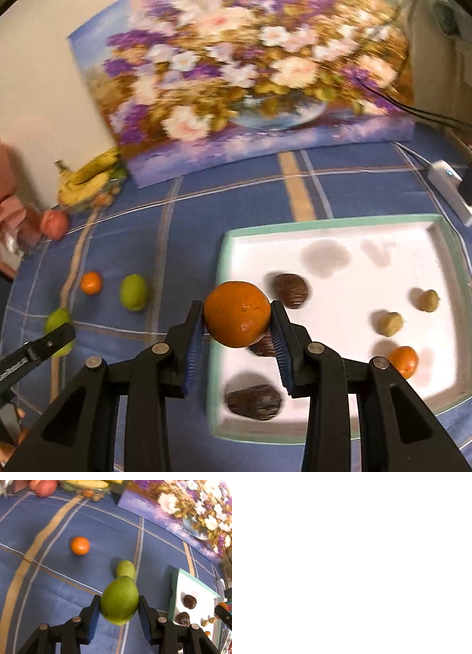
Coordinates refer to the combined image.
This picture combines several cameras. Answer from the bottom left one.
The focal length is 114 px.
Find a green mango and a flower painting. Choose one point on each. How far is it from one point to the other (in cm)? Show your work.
Green mango: at (119, 600), depth ~ 9.7 cm
Flower painting: at (186, 486), depth ~ 24.5 cm
Difference across the image ~ 36.5 cm
Depth difference = 24.5 - 9.7 = 14.8 cm
Total distance = sqrt(difference across the image**2 + depth difference**2) = sqrt(36.5**2 + 14.8**2) = 39.4 cm
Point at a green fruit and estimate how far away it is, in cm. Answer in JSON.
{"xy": [125, 569], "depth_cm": 21.2}
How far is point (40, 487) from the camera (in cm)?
22.6
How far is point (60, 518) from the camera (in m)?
0.248
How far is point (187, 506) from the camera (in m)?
0.298
